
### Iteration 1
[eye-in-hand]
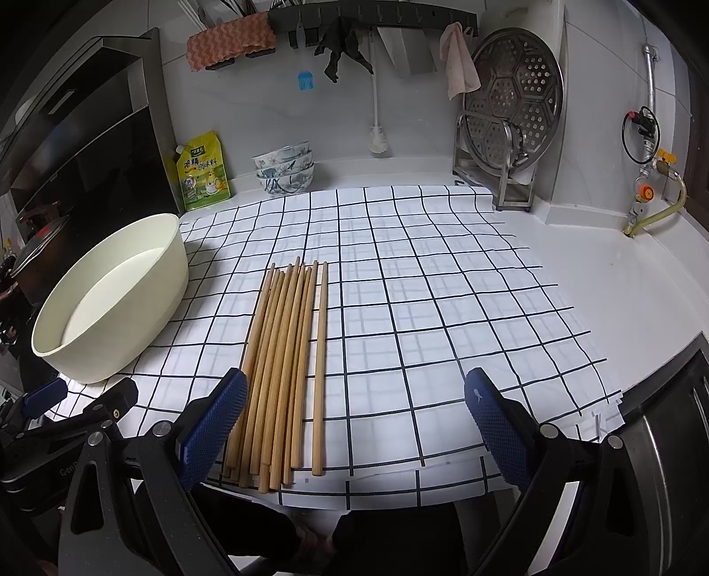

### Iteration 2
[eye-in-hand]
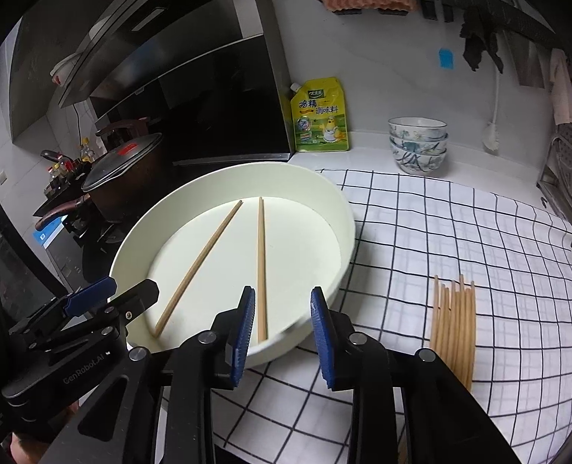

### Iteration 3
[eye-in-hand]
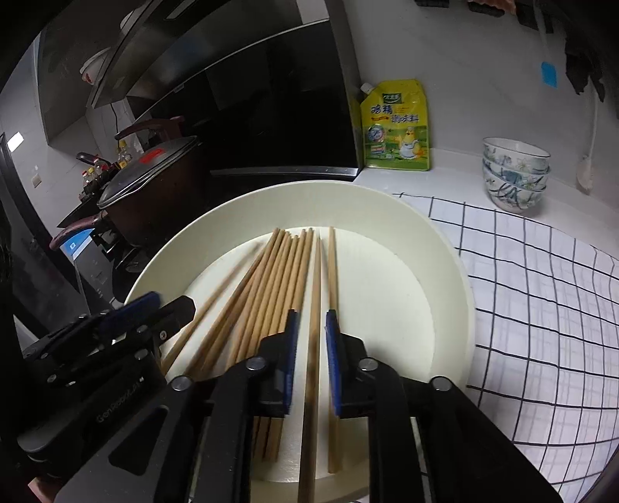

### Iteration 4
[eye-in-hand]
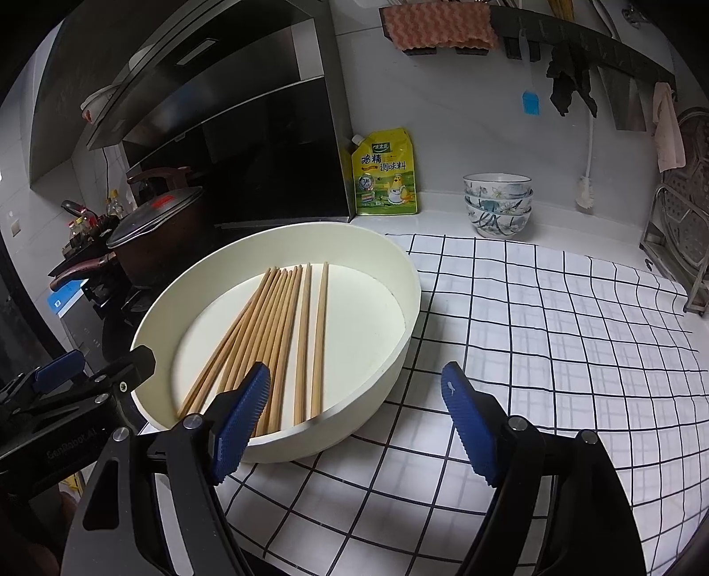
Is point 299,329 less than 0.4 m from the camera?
yes
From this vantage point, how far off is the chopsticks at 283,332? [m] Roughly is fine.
approximately 0.26 m
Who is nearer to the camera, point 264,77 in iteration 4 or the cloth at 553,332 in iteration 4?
the cloth at 553,332 in iteration 4
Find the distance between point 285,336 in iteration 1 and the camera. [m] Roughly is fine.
approximately 0.25 m
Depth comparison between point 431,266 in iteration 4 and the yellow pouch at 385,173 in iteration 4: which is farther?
the yellow pouch at 385,173 in iteration 4
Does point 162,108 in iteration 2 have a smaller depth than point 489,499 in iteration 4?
no
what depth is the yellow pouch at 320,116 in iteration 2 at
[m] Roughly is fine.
approximately 0.48 m
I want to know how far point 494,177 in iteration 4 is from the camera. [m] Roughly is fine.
approximately 0.40 m
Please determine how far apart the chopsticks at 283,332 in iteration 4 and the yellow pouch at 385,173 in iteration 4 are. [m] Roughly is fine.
approximately 0.39 m
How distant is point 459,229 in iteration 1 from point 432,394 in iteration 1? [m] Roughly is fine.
approximately 0.27 m
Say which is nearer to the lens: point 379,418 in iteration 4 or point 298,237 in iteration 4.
point 379,418 in iteration 4
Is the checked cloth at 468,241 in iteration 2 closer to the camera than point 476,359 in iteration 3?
no
